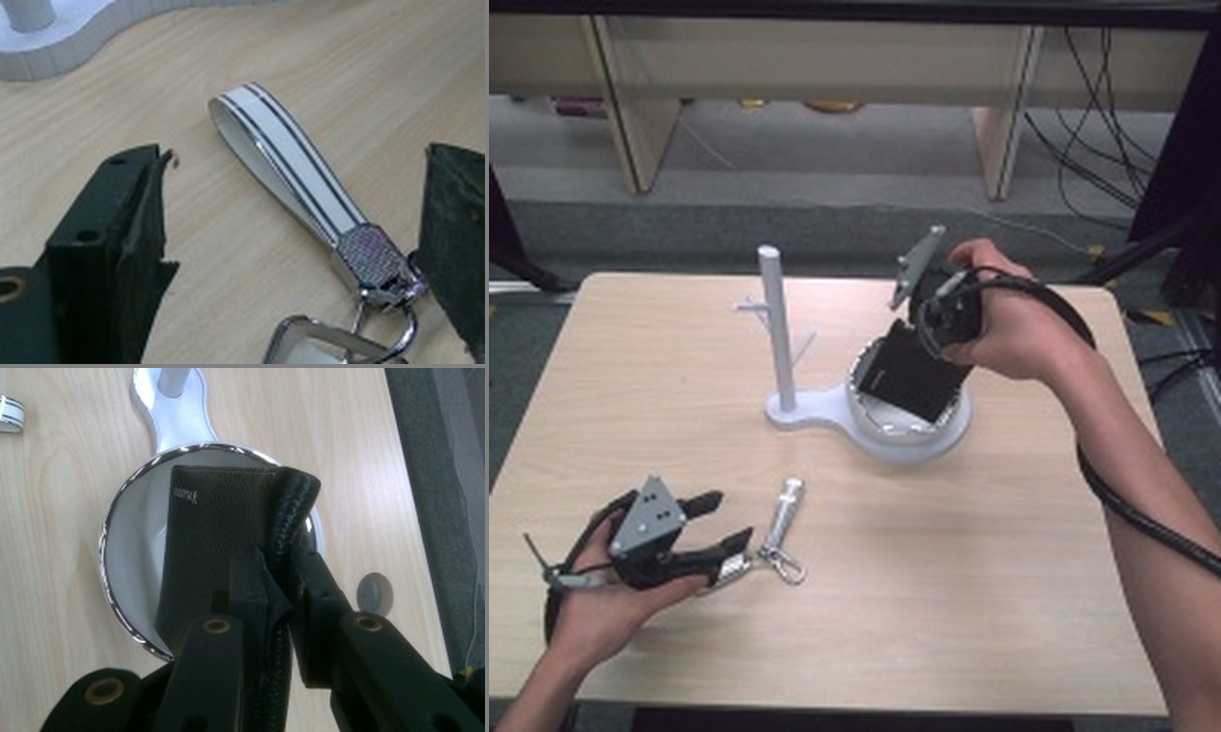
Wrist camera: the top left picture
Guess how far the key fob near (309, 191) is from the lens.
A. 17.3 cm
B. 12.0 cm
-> A
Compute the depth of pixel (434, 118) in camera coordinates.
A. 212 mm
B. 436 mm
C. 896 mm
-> A
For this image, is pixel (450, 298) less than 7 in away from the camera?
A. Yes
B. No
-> A
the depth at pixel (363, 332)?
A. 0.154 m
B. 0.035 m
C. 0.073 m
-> A
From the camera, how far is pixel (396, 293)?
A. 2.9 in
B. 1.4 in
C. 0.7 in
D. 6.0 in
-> D
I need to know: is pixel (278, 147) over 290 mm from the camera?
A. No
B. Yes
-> A
